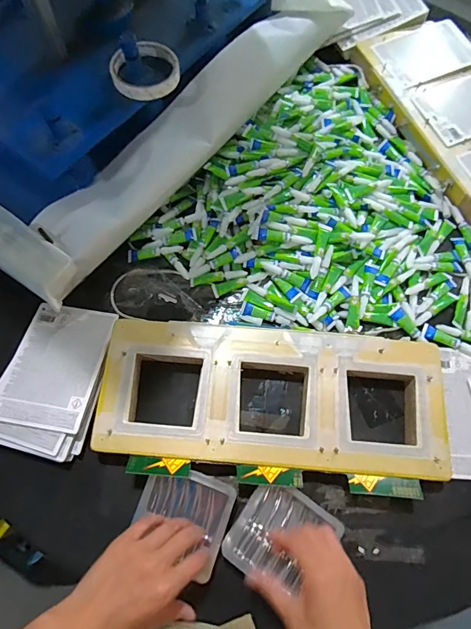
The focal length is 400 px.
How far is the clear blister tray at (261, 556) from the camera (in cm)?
44.7
